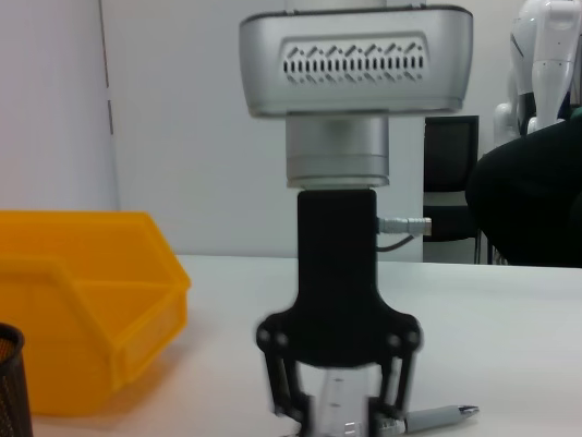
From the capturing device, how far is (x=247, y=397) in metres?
0.487

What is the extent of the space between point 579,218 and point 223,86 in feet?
2.135

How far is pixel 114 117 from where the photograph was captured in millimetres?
861

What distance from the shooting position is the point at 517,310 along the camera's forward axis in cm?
63.7

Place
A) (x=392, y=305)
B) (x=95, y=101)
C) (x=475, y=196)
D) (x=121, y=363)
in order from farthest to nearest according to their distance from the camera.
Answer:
(x=475, y=196) > (x=95, y=101) > (x=392, y=305) > (x=121, y=363)

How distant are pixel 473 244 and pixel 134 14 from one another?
189.2cm

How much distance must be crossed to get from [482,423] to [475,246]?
207.4 cm

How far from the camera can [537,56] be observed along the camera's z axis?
5.832ft

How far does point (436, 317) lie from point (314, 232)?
330 mm

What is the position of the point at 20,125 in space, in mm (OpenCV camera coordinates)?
(-277, -95, 684)

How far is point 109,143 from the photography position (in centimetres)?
86.7

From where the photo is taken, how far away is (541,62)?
1764 mm

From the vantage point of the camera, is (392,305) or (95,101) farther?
(95,101)

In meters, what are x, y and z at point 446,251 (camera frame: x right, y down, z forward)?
(0.584, 0.123, 2.499)

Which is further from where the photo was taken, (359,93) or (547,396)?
(547,396)

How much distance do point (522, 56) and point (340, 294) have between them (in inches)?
69.39

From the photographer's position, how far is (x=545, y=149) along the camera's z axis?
117.5cm

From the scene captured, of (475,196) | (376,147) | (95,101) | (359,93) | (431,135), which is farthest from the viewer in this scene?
(431,135)

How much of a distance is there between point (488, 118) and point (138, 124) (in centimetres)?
188.7

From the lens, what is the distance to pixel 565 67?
173.5cm

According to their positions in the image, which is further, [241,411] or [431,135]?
[431,135]

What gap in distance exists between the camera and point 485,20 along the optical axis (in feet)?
7.895

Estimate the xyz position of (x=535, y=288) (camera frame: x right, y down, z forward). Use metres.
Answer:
(0.256, 0.073, 0.698)
